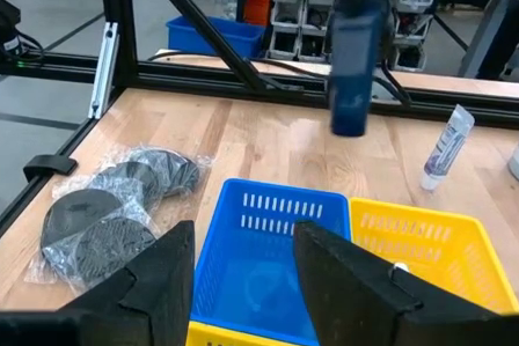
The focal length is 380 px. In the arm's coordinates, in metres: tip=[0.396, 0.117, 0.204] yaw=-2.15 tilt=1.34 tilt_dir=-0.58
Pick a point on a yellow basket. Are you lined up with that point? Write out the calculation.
Yellow basket: pixel (435, 240)
Going straight down, the gripper lands: below the image
Offset right in the image: about 0.193 m
Offset up in the image: about 0.163 m
Image right, in the arm's axes = (cos(yaw), sin(yaw)) = (cos(-2.15), sin(-2.15)) = (-0.547, -0.837)
Image up, in the arm's axes = (-sin(yaw), cos(yaw)) = (0.837, -0.547)
Move = offset right * image right + offset up * image up = 0.193 * (-0.547, -0.837) + 0.163 * (0.837, -0.547) = (0.031, -0.251) m
Target = tip + move = (0.396, 0.117) + (0.031, -0.251) = (0.427, -0.134) m
Distance to move = sqrt(0.031^2 + (-0.251)^2) = 0.253 m
Lined up (within 0.02 m)? 0.253 >= 0.02, so no
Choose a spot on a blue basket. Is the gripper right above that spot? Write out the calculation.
Blue basket: pixel (247, 288)
Going straight down, the gripper lands: below the image
Offset right in the image: about 0.023 m
Offset up in the image: about 0.135 m
Image right, in the arm's axes = (cos(yaw), sin(yaw)) = (cos(-2.15), sin(-2.15)) = (-0.547, -0.837)
Image up, in the arm's axes = (-sin(yaw), cos(yaw)) = (0.837, -0.547)
Move = offset right * image right + offset up * image up = 0.023 * (-0.547, -0.837) + 0.135 * (0.837, -0.547) = (0.100, -0.093) m
Target = tip + move = (0.396, 0.117) + (0.100, -0.093) = (0.496, 0.024) m
Distance to move = sqrt(0.100^2 + (-0.093)^2) = 0.137 m
Lined up (within 0.02 m)? 0.137 >= 0.02, so no
